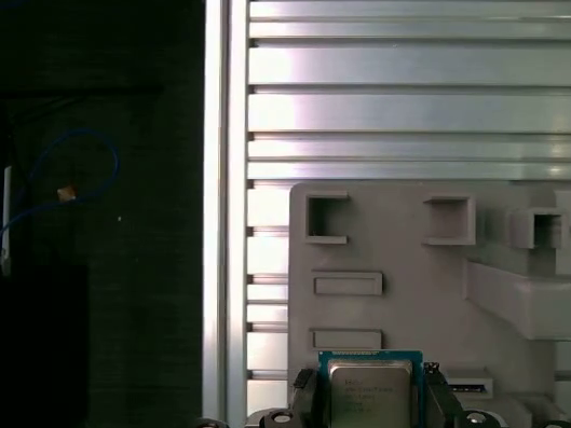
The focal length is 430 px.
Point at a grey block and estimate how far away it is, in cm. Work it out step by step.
Pixel: (543, 309)
Endpoints: (517, 330), (528, 278)
Span in pixels = √((528 - 517)² + (330 - 278)²) = 53 px
Actual span ≈ 2.7 cm
Distance = focal length × actual span / span in pixels = 430 × 2.7 / 53 = 21.9 cm
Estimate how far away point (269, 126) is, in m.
0.36
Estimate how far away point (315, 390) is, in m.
0.14
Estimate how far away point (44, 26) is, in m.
1.23
